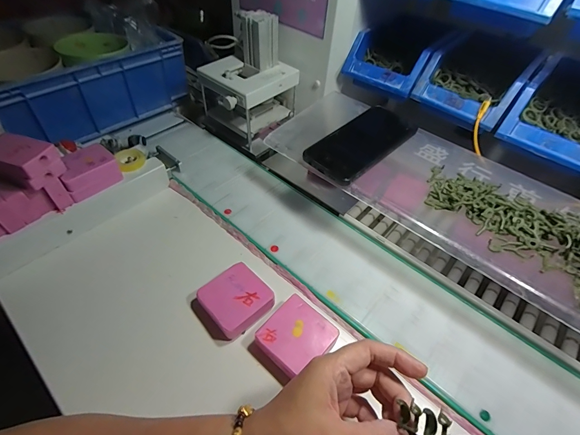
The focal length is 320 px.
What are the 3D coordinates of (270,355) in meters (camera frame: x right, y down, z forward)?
(-0.021, 0.143, 0.328)

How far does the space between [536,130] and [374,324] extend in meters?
0.316

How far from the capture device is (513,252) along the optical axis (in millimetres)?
323

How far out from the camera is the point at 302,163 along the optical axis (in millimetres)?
421

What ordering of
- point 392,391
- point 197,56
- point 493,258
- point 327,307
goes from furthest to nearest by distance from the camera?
point 197,56
point 327,307
point 493,258
point 392,391

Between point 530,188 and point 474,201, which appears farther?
point 530,188

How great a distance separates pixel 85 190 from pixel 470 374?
1.649 feet

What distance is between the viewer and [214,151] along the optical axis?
554 millimetres

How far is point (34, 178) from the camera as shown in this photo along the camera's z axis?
0.348 m

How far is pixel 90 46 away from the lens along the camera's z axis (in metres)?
0.560

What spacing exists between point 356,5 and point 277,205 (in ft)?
1.027

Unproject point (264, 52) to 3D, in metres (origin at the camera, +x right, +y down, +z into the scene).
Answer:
(-0.043, -0.275, 0.527)

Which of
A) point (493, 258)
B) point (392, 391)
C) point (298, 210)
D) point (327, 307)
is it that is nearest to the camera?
point (392, 391)

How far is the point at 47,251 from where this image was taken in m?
0.406

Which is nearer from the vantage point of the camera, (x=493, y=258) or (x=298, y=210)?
(x=493, y=258)

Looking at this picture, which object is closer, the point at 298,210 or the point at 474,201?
the point at 474,201

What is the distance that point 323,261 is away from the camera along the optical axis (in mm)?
416

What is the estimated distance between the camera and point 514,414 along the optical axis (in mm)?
310

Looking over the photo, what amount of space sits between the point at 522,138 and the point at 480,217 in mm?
145

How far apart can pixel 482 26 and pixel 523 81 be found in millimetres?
150

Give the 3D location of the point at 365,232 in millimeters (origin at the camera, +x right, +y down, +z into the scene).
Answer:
(110, 22, 461)

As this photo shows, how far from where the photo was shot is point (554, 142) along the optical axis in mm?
388

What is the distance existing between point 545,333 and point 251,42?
57.9 cm
